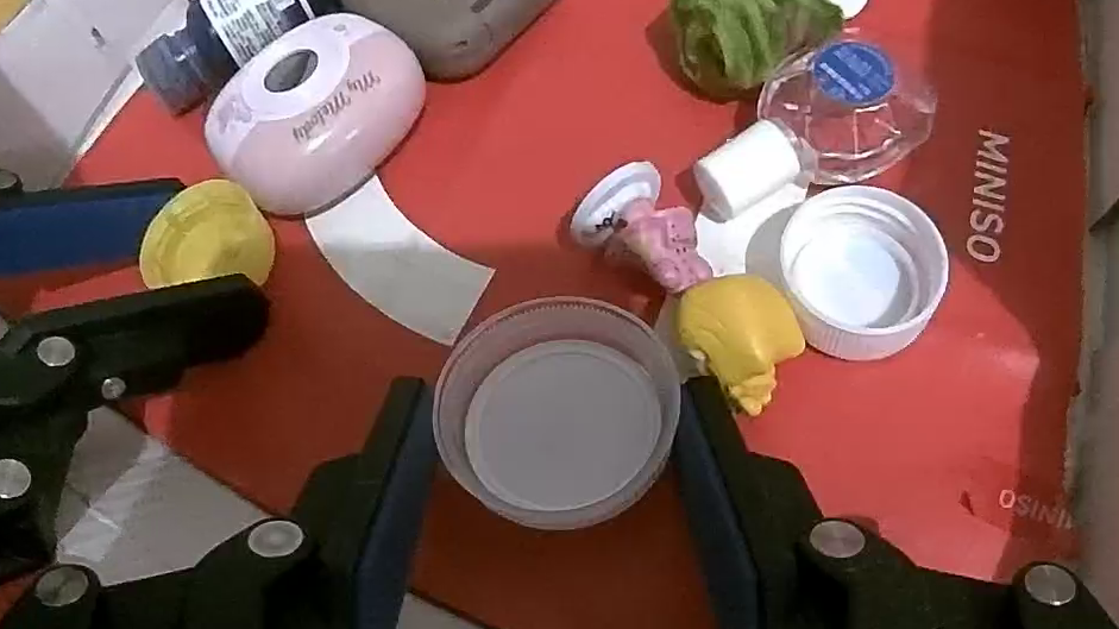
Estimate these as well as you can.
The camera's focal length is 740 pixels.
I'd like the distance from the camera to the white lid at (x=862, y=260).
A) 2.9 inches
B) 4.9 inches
B
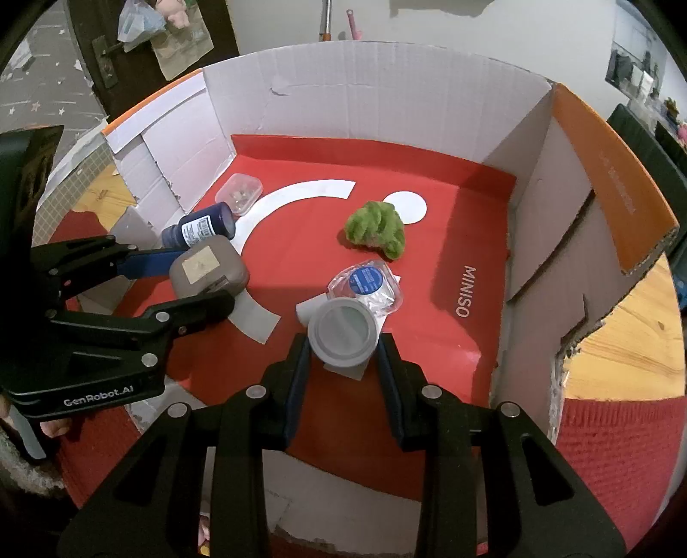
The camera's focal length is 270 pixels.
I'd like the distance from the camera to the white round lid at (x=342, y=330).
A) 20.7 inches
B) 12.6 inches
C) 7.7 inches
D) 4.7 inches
D
